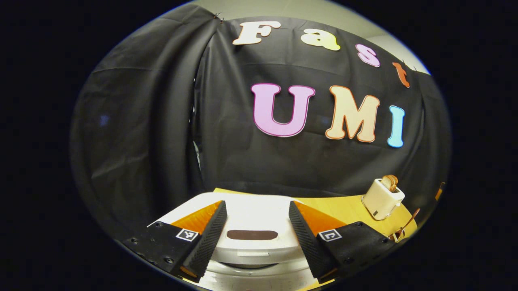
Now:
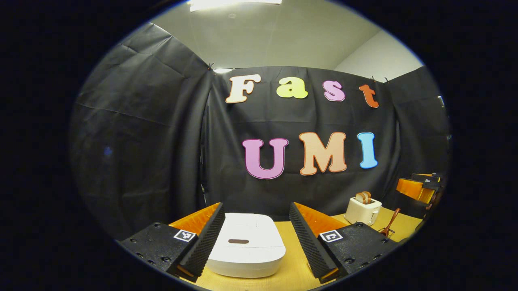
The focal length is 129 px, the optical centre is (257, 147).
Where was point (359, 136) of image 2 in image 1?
[391, 108]
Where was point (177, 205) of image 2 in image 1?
[160, 176]
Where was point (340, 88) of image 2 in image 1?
[374, 55]
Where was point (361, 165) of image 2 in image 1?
[389, 141]
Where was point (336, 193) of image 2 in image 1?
[357, 167]
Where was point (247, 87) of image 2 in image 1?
[262, 31]
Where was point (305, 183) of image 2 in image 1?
[327, 148]
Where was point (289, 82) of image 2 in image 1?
[316, 33]
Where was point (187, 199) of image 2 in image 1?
[174, 166]
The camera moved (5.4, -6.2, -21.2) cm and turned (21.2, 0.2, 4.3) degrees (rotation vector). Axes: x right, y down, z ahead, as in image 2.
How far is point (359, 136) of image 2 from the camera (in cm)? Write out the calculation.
Match in image 1: (391, 108)
Lens distortion: too large to triangulate
Estimated depth: about 69.0 cm
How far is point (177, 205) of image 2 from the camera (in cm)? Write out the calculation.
Match in image 1: (160, 176)
Lens distortion: too large to triangulate
Estimated depth: about 59.8 cm
